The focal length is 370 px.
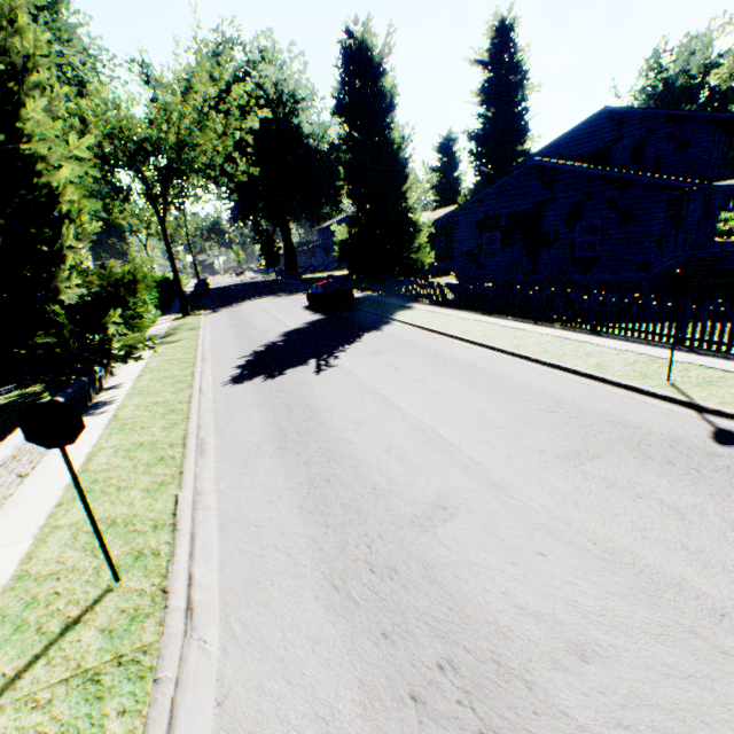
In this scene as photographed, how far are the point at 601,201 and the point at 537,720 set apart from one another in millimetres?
19822

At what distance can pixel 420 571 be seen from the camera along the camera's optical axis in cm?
414

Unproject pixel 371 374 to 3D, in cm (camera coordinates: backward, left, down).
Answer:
(-1070, -12, 22)

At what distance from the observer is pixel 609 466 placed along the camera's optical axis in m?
5.53

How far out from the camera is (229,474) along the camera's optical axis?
21.4 feet

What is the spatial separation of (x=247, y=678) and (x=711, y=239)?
39.0 m

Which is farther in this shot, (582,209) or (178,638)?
(582,209)

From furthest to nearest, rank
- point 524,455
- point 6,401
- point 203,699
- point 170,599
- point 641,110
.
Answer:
point 641,110 → point 6,401 → point 524,455 → point 170,599 → point 203,699

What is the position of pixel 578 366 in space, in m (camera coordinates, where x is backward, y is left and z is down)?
(-9.20, -5.30, -0.01)

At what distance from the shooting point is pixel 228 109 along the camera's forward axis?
4556 centimetres

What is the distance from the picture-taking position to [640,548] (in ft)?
13.4

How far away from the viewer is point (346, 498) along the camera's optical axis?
5.51 metres

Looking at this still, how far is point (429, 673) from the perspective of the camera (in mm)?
3148

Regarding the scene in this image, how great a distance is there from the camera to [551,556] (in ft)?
13.5

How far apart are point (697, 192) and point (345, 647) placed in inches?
969

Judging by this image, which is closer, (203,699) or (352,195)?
(203,699)

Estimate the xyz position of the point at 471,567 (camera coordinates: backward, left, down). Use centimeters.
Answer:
(-412, -118, 225)

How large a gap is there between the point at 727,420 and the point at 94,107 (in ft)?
106

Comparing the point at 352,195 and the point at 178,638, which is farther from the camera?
the point at 352,195

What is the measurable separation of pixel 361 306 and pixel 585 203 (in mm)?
12468

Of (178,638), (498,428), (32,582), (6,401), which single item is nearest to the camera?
(178,638)

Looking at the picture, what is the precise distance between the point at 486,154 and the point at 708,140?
80.5 ft

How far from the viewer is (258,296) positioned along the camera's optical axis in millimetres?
37281
